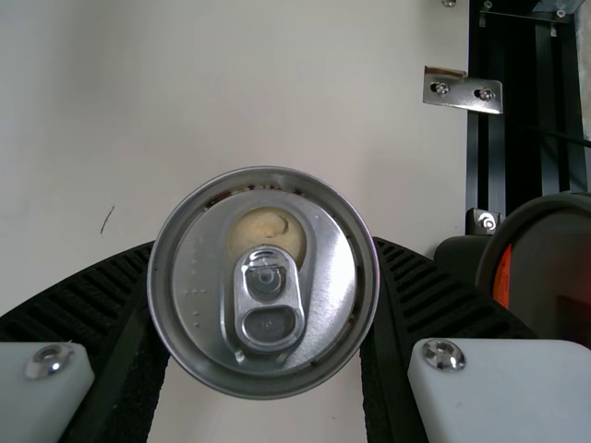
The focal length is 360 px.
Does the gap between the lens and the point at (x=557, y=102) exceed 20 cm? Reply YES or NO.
YES.
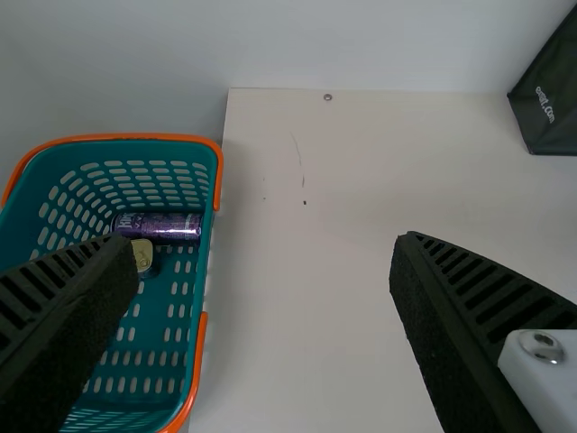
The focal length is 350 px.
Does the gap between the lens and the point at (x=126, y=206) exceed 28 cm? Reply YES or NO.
YES.
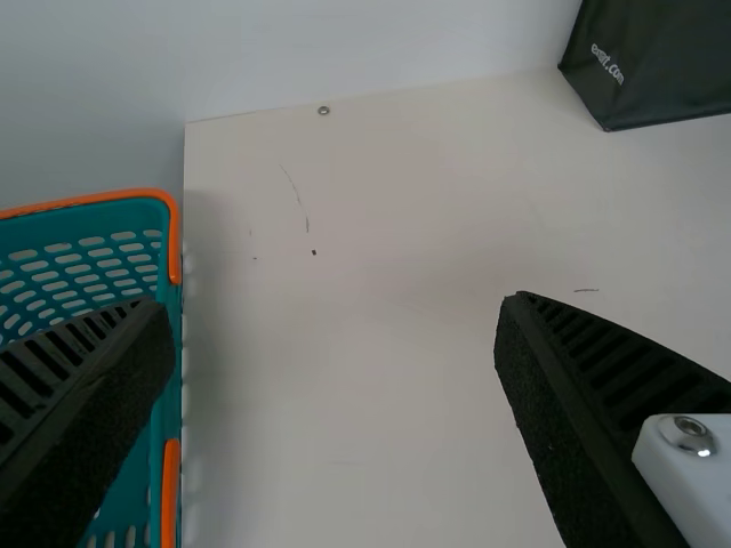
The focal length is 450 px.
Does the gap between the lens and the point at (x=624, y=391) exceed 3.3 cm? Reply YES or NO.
YES.
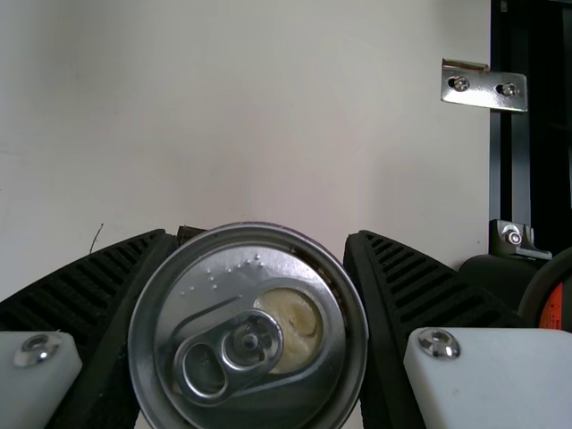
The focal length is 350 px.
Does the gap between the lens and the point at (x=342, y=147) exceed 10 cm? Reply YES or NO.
YES.
